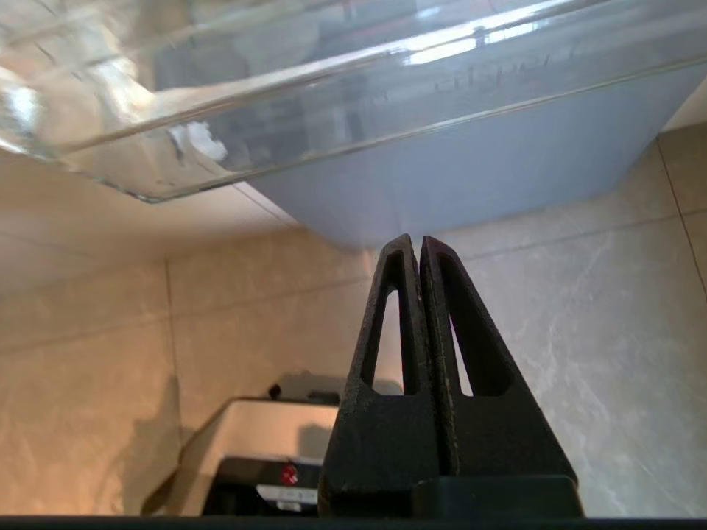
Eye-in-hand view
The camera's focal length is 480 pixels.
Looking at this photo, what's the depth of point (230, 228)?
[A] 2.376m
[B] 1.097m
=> B
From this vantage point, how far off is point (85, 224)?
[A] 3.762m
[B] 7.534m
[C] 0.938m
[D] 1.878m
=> C
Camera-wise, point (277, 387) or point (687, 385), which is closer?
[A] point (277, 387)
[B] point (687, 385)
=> B
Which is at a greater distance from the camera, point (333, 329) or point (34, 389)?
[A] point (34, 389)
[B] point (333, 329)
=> A
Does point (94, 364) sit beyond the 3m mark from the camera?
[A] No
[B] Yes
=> A
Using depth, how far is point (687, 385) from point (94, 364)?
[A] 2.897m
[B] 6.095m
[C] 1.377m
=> C
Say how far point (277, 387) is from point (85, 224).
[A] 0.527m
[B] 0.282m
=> A
